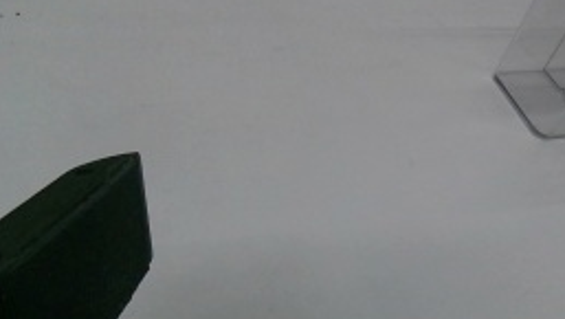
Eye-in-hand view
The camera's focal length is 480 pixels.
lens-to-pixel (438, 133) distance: 0.25 meters
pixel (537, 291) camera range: 0.19 meters
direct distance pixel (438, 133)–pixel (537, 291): 0.10 meters
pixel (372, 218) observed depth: 0.21 meters
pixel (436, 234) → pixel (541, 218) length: 0.06 meters
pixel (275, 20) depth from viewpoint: 0.31 meters
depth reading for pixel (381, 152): 0.24 meters
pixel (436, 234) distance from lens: 0.21 meters
